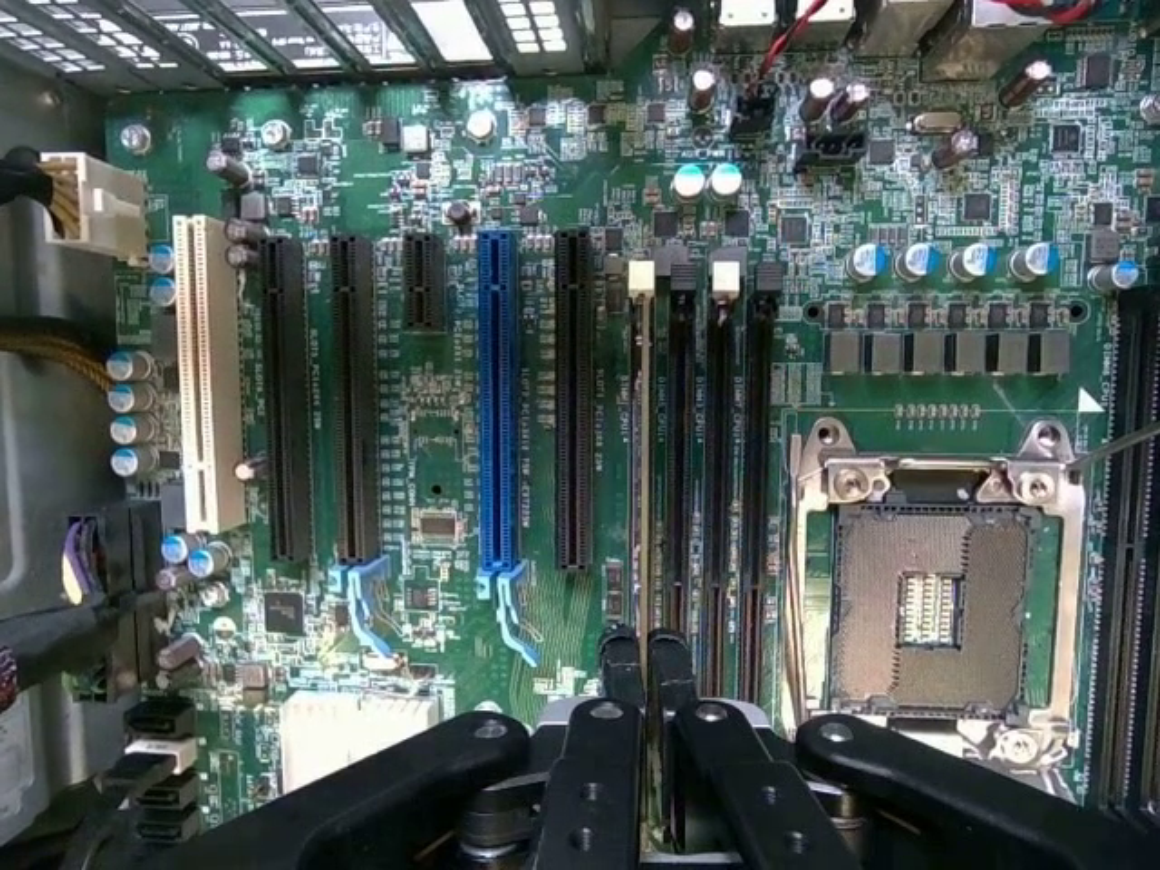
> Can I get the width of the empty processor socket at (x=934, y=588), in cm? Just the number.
4.8
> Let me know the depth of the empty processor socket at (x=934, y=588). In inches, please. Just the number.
7.5
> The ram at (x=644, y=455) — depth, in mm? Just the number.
192
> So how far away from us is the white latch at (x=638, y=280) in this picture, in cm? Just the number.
17.4
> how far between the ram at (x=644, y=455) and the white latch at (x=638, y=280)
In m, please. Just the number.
0.047
